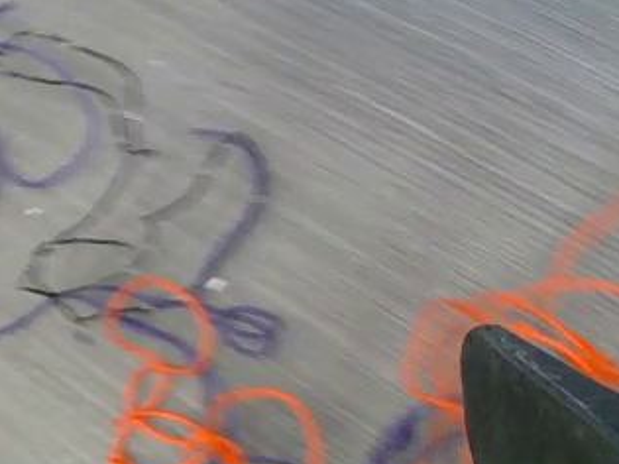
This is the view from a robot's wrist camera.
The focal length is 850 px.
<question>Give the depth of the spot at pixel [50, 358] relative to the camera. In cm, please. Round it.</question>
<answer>The spot at pixel [50, 358] is at a depth of 31cm.</answer>
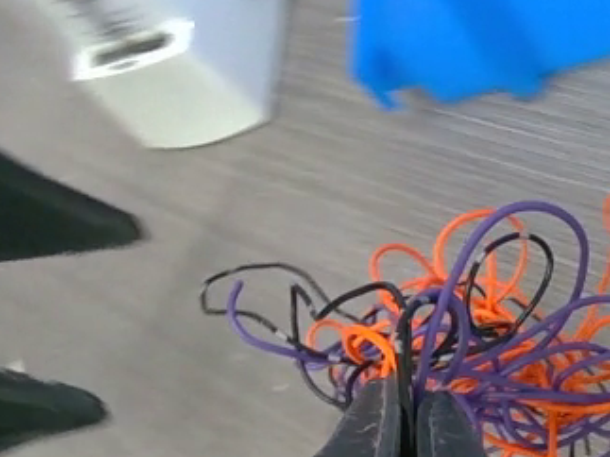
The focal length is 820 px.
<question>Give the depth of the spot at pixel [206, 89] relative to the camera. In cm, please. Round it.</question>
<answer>The spot at pixel [206, 89] is at a depth of 46cm.</answer>
